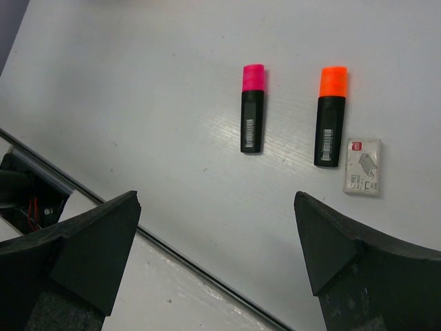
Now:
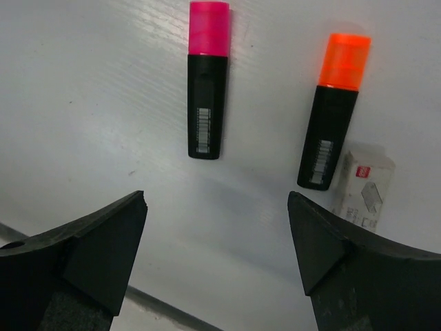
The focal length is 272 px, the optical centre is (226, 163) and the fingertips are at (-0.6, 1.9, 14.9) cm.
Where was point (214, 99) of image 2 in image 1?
[256, 113]
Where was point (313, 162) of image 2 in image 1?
[321, 145]
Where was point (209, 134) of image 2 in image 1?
[253, 134]
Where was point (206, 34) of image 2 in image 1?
[251, 80]
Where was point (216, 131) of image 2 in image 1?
[257, 132]
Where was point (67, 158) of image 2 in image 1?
[168, 163]
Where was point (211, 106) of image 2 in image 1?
[254, 117]
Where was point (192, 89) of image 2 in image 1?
[243, 110]
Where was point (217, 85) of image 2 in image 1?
[257, 104]
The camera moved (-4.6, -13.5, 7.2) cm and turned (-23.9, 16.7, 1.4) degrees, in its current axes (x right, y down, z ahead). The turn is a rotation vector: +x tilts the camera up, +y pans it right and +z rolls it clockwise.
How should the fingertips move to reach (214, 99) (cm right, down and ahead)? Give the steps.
In image 1: (256, 113)
Lens distortion: small
Without the rotation = (256, 113) rotated by (23.9, -16.7, -1.4) degrees = (170, -25)
Parallax in y = -25 - 99 = -124 px
Pixels from centre = -25 - 163 = -188 px
Depth = (focal length * move down - pixels from centre * move ahead) / parallax = (272 * (-13.5) - (-188) * 7.2) / (-124) = (-3672 - (-1353.6)) / (-124) = -2318.4 / (-124) = 18.7 cm
Right of the camera = (x - centre x) * depth / focal length = (214 - 226) * 18.7 / 272 = -0.8 cm
Down from the camera = (y - centre y) * depth / focal length = (99 - 163) * 18.7 / 272 = -4.4 cm
From the fingertips = (right, down, depth) - fingertips = (-0.8, -4.4, 18.7) - (-0.6, 1.9, 14.9) = (-0.2, -6.3, 3.8) cm
Would the fingertips close on that exact spot? no
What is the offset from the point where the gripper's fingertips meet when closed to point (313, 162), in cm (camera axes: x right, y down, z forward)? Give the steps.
In image 1: (321, 145)
Lens distortion: small
Without the rotation = (321, 145) rotated by (23.9, -16.7, -1.4) degrees = (241, 23)
Parallax in y = 23 - 162 = -139 px
Pixels from centre = 23 - 163 = -140 px
Depth = (focal length * move down - pixels from centre * move ahead) / parallax = (272 * (-13.5) - (-140) * 7.2) / (-139) = (-3672 - (-1008)) / (-139) = -2664 / (-139) = 19.2 cm
Right of the camera = (x - centre x) * depth / focal length = (313 - 226) * 19.2 / 272 = 6.1 cm
Down from the camera = (y - centre y) * depth / focal length = (162 - 163) * 19.2 / 272 = -0.1 cm
From the fingertips = (right, down, depth) - fingertips = (6.1, -0.1, 19.2) - (-0.6, 1.9, 14.9) = (6.7, -2.0, 4.3) cm
Would the fingertips close on that exact spot? no
